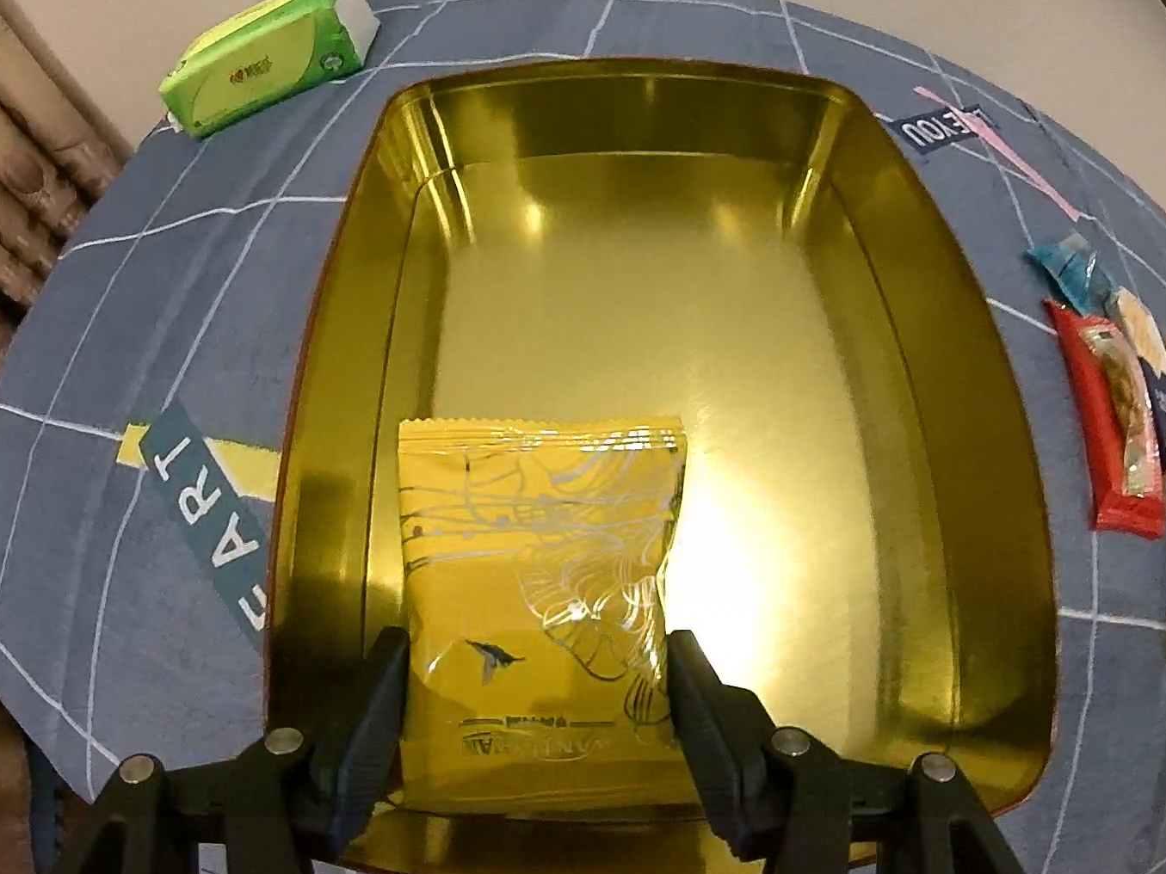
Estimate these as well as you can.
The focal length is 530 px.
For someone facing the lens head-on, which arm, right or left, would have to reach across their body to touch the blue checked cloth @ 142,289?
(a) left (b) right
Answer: a
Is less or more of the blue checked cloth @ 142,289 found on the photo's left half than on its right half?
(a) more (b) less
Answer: a
